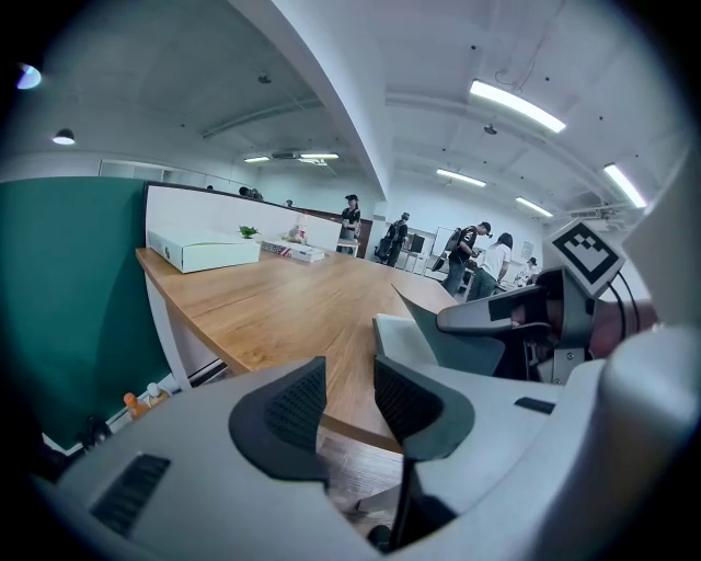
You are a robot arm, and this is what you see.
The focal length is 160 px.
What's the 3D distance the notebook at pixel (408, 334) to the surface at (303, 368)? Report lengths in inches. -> The actual distance between the notebook at pixel (408, 334) and the surface at (303, 368) is close to 8.9 inches.
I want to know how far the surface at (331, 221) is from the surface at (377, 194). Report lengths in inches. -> A straight line from the surface at (331, 221) to the surface at (377, 194) would be 137.6 inches long.
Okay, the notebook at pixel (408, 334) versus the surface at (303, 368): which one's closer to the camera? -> The nearer to the camera, of the notebook at pixel (408, 334) and the surface at (303, 368), is the surface at (303, 368).
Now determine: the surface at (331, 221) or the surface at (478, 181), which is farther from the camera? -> Checking the surface at (331, 221) against the surface at (478, 181), the farther from the camera turns out to be the surface at (478, 181).
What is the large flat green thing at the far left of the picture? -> A green panel or partition
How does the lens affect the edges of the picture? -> The wide fisheye view bends straight lines, and the corners fade to black.
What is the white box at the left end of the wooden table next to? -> It is next to a small green plant and the low white partition.
